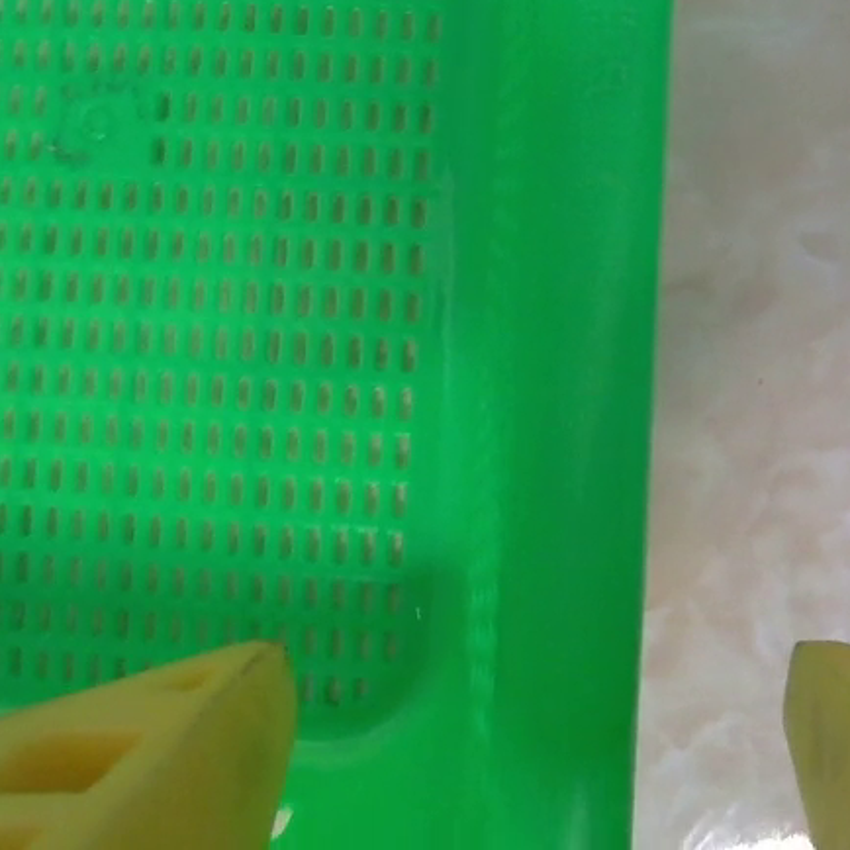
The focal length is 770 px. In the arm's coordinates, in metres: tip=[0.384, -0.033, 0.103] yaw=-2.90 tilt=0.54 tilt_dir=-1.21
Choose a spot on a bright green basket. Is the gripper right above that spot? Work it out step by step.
Bright green basket: at (165, 302)
Going straight down, the gripper lands at: (542, 679)
Error right in the picture ≈ -0.098 m
Error up in the picture ≈ 0.065 m
Picture right, in the arm's axes = (cos(yaw), sin(yaw)) = (cos(-2.90), sin(-2.90)) = (-0.971, -0.239)
Picture up, in the arm's axes = (-sin(yaw), cos(yaw)) = (0.239, -0.971)
Move = error right × picture right + error up × picture up = -0.098 × (-0.971, -0.239) + 0.065 × (0.239, -0.971) = (0.111, -0.040) m
Goal = tip + move = (0.384, -0.033) + (0.111, -0.040) = (0.495, -0.073) m
Length of the move = √(0.111² + (-0.040)²) = 0.118 m
Lined up (within 0.02 m)? 0.118 ≥ 0.02, so no
